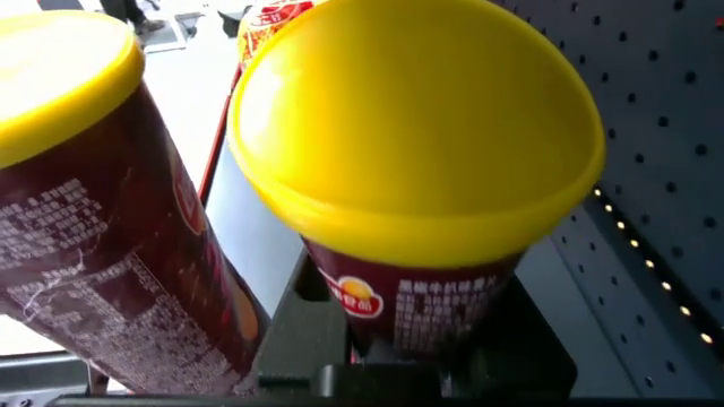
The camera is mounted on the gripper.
- How far away does the spot at x=24, y=343 sit from the point where this was shot? Answer in centimeters. Just the number.
= 41.6
- How far away does the spot at x=49, y=358 sit from the point where this was shot? Answer in centimeters. Just the number.
= 41.1
- How far away does the spot at x=565, y=325 sit from the point where this was shot? Answer in centimeters. Just the number.
= 24.7
